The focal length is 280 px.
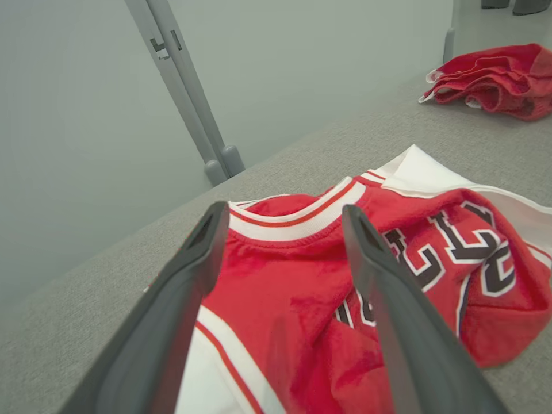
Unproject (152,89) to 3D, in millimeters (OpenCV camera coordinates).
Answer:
(-223, -212, 493)

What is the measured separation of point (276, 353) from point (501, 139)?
0.30m

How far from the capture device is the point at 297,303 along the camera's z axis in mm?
161

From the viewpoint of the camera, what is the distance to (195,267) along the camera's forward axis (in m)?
0.08

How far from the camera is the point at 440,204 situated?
16.7 centimetres

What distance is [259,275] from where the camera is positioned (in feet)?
0.60

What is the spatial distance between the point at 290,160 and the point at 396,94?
0.697 ft

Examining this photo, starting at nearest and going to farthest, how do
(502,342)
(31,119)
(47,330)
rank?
(502,342), (47,330), (31,119)

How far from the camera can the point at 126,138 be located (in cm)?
50.7

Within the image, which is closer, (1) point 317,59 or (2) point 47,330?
(2) point 47,330

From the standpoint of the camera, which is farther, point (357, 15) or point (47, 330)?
point (357, 15)

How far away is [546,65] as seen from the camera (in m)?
0.25

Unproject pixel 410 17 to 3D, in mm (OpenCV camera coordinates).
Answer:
(396, -561, 792)

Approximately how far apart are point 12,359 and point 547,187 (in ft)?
1.52

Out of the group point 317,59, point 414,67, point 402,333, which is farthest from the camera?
point 414,67

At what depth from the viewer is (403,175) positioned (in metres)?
0.23

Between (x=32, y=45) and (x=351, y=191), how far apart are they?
49.1 centimetres

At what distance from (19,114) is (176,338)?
1.724 feet

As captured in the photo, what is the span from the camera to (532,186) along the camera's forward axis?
22.7 centimetres

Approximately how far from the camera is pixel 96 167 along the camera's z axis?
49.9 cm

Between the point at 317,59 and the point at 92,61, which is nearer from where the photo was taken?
the point at 92,61

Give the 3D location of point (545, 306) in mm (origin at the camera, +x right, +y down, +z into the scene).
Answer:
(132, 49, 133)

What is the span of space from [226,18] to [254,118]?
0.21 m
